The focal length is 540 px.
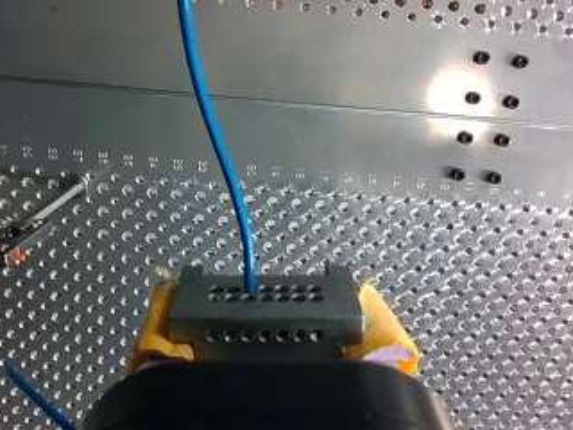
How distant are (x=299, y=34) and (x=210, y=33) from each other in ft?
0.22

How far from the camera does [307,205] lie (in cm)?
45.0

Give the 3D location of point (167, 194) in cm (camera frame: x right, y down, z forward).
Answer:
(-9.8, -1.7, 44.0)

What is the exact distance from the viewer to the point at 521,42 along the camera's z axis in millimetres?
424

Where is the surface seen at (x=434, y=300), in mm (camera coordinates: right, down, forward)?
(130, 75, 482)

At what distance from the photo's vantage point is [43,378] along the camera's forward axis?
1.579ft

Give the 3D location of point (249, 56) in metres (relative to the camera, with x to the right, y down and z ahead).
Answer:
(-0.028, -0.121, 0.414)

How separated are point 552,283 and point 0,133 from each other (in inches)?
18.82

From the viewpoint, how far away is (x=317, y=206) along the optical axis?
0.45m

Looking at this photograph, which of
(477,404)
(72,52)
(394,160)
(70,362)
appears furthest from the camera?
(477,404)

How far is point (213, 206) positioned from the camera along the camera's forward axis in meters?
0.45

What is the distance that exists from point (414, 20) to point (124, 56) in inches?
8.64

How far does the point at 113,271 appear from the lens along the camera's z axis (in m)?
0.46

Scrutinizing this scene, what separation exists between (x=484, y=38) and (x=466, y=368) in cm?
28.6

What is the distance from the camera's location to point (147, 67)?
41.1 cm

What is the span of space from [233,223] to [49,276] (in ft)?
0.55

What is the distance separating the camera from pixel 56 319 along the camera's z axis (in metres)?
0.47

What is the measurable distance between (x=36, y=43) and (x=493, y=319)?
44.2cm

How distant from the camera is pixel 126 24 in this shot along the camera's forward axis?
0.40 m

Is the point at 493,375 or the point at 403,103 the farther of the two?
the point at 493,375

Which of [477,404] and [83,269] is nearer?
[83,269]

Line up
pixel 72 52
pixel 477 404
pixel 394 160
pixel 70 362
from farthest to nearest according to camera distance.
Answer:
pixel 477 404, pixel 70 362, pixel 394 160, pixel 72 52
